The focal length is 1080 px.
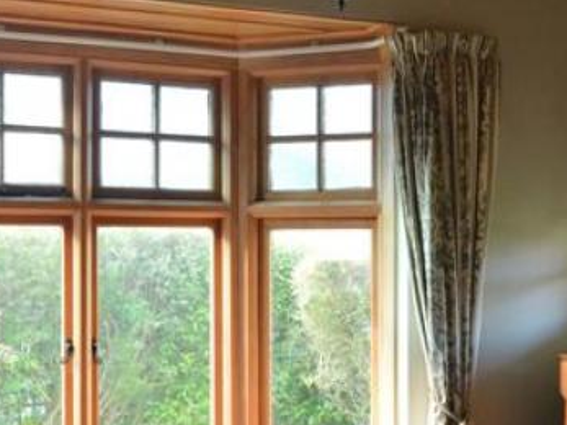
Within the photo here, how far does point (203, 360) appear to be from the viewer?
4.51 m

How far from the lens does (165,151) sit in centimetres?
449

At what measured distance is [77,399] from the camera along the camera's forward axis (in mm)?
4304

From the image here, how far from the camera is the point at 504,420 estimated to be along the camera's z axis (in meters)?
4.26

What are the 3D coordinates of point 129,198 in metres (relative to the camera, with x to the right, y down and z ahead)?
(-0.61, -0.05, 4.41)

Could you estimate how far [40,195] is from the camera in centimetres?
431

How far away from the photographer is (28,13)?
164 inches

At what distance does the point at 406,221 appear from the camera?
13.4ft

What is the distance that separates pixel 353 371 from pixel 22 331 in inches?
52.3

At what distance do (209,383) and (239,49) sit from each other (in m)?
1.38

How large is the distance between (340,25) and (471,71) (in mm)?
539

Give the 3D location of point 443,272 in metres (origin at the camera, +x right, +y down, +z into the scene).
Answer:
(0.61, 0.23, 4.06)

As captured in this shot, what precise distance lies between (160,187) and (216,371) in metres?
0.80

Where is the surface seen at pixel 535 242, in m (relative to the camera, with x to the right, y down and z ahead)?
(1.02, 0.12, 4.32)

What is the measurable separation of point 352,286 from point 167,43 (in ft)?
4.03

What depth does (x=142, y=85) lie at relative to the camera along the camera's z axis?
4465mm

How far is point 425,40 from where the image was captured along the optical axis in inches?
162

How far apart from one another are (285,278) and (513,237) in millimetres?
959
